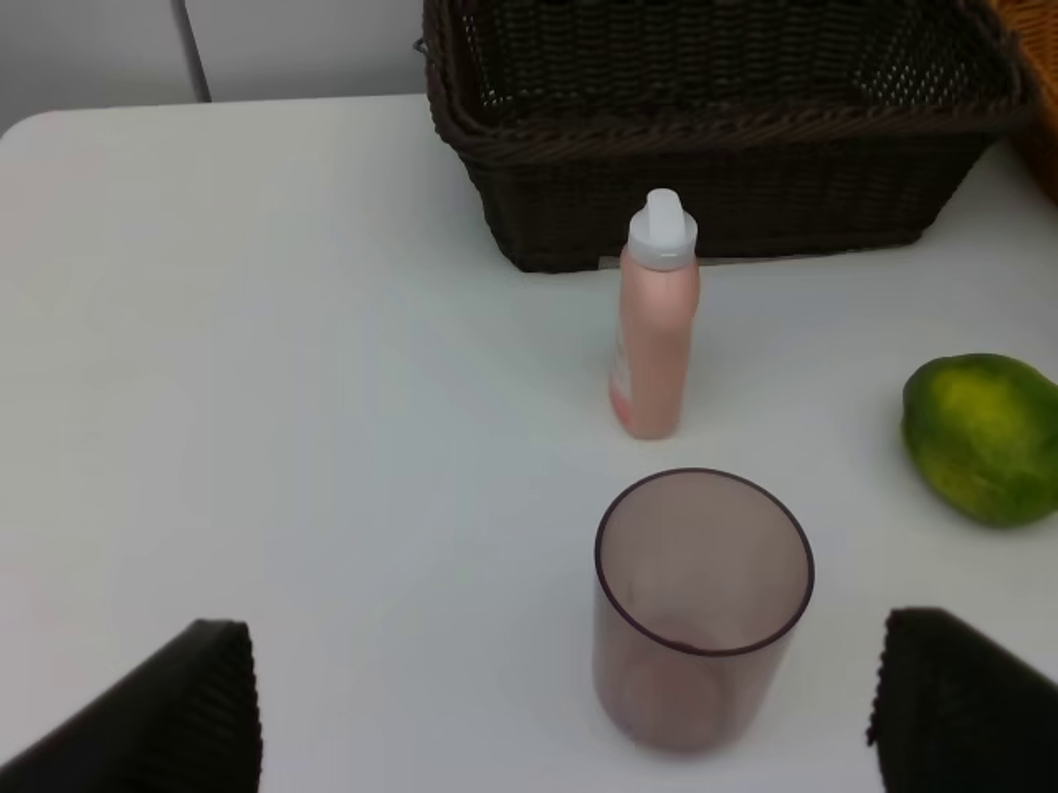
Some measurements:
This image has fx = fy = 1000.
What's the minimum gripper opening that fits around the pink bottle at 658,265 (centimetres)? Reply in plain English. Side to side, the width of the pink bottle at 658,265 is about 3.1 centimetres.
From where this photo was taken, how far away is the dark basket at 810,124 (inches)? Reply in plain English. Along the camera's viewing axis, the dark basket at 810,124 is 18.3 inches out.
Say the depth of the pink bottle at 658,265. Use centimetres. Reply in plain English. Along the camera's viewing axis, the pink bottle at 658,265 is 40.7 centimetres out.
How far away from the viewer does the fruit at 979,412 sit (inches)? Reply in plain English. Seen from the camera, the fruit at 979,412 lies at a depth of 16.3 inches.
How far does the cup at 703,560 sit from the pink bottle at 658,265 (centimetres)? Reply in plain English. distance from the pink bottle at 658,265 to the cup at 703,560 is roughly 12.1 centimetres
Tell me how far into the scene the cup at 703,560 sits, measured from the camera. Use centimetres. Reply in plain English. The cup at 703,560 sits 36.9 centimetres from the camera.
